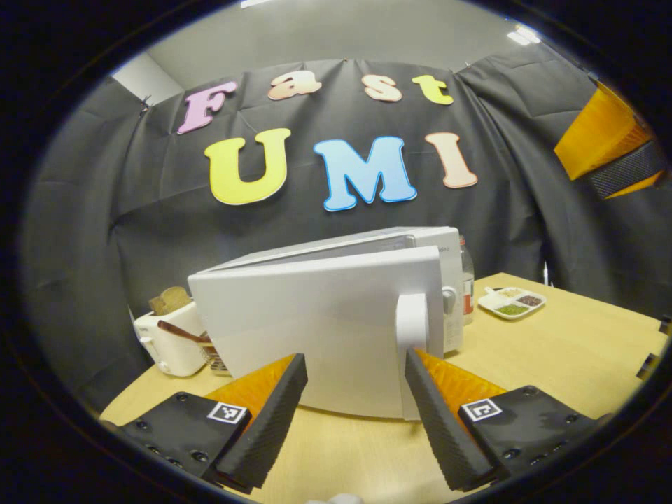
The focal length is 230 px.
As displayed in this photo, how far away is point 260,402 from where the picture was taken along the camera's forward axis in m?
0.078

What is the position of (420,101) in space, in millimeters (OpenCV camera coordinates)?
(408, -873, 834)

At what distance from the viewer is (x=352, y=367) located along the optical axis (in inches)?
7.91

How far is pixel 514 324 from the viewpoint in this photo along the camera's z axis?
1.207ft

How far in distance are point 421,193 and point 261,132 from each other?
2.320ft

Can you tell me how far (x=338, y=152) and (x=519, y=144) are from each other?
935 mm

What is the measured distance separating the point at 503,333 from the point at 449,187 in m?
0.686

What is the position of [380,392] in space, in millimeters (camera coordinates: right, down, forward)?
(46, 176, 199)

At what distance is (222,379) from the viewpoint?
37.5cm

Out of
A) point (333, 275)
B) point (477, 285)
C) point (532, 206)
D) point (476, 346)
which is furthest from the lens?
point (532, 206)

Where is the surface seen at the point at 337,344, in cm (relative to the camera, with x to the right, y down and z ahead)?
(0.0, 10.2, 19.9)

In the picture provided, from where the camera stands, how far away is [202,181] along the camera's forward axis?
71.1 centimetres

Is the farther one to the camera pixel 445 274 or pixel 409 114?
pixel 409 114

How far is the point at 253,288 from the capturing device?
22.1 centimetres

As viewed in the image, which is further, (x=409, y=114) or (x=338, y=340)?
(x=409, y=114)

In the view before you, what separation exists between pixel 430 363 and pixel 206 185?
89.2cm

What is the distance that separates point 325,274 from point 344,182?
2.215 ft

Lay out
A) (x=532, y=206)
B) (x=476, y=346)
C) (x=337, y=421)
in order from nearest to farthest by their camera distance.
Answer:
(x=337, y=421), (x=476, y=346), (x=532, y=206)

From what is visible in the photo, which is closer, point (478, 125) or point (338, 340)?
point (338, 340)

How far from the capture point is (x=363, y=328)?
0.187 metres

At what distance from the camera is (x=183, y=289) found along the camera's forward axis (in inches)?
19.76

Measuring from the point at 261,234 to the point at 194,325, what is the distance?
0.422 meters

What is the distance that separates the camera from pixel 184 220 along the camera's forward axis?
69.4 centimetres
